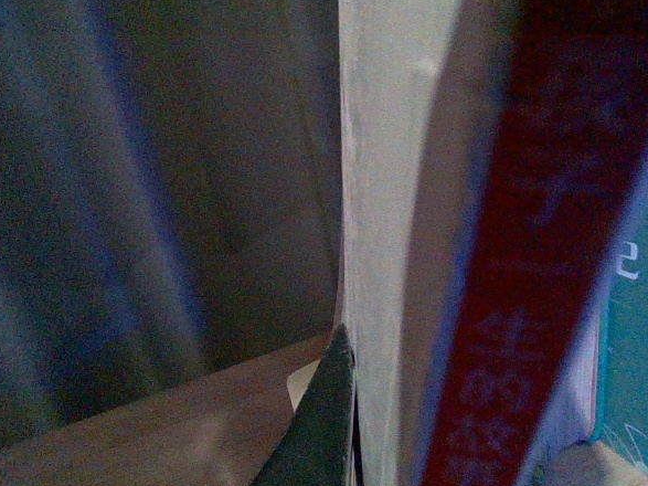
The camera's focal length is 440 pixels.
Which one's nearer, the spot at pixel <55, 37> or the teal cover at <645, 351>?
teal cover at <645, 351>

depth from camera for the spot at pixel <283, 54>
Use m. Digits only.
0.417

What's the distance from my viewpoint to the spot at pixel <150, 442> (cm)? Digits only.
30.1

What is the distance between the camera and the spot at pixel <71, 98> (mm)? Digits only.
375

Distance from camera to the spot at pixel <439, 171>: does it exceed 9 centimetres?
No.

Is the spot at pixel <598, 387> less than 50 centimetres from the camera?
Yes.

